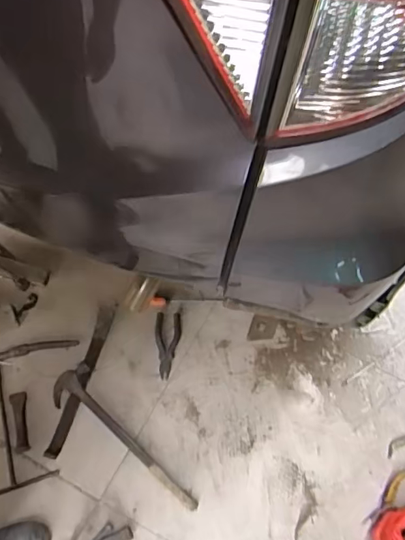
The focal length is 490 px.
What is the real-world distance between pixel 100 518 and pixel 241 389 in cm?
42.8

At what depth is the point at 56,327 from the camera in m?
1.263

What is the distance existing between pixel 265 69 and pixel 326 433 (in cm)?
98.4

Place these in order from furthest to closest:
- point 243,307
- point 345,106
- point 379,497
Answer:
point 379,497, point 243,307, point 345,106

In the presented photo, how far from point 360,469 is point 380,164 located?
2.630ft

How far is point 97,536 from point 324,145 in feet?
3.239

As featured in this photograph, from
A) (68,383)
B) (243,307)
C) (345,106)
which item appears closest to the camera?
(345,106)

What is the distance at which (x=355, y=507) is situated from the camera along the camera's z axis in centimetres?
106.8

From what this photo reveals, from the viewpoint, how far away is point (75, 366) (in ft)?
3.983

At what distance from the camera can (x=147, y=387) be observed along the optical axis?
1194 millimetres

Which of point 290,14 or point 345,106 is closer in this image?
point 290,14

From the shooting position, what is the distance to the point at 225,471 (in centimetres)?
111.5

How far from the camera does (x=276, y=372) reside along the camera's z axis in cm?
121.7

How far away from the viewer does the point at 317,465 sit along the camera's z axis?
1.115 metres

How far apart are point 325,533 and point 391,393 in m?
0.365

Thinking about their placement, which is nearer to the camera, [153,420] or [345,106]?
[345,106]

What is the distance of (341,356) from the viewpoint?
4.055 feet

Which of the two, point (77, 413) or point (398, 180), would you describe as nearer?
point (398, 180)

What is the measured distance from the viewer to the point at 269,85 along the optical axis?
0.385 meters

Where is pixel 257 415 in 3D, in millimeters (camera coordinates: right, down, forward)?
(134, 354, 1172)

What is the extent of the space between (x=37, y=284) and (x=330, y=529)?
92.9cm

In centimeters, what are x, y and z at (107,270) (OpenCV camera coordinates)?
(-25.5, 0.1, 132.3)

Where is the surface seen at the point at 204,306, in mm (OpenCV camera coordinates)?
(7, 98, 1290)
